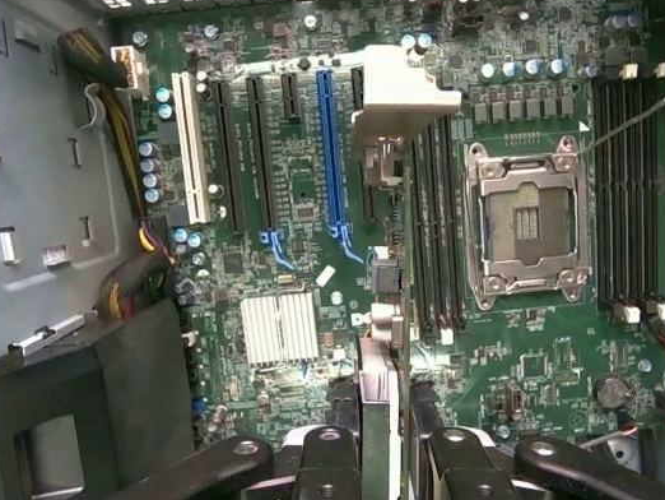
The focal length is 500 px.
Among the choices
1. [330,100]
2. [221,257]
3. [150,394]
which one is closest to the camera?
[150,394]

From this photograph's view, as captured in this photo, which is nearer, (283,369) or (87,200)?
(87,200)

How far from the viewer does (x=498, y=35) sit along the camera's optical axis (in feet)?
0.961

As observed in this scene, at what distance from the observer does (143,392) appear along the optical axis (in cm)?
23.7

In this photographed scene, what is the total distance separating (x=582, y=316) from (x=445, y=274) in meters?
0.094

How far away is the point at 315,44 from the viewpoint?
296 millimetres

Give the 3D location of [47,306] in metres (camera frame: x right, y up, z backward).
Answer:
(-0.119, -0.024, -0.213)

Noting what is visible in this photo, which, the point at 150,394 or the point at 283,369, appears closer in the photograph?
the point at 150,394

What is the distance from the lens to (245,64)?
29.7 centimetres

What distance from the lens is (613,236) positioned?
30.4 centimetres

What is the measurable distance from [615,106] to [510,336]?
0.154 meters

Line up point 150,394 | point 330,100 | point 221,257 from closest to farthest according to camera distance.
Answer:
point 150,394 < point 330,100 < point 221,257

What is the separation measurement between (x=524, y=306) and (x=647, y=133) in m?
0.129

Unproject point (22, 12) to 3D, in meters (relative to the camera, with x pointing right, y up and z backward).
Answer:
(-0.131, 0.101, -0.216)

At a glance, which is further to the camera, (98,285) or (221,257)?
(221,257)

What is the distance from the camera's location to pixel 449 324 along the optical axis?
30.9 centimetres

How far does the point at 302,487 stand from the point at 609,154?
0.292 metres

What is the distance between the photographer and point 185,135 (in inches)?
11.38

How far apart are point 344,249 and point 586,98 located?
173 mm

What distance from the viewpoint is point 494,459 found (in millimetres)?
108

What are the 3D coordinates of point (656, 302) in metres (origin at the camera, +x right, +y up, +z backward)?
(0.196, -0.032, -0.294)

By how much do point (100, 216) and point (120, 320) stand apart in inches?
2.46

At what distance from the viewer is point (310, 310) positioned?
305 millimetres
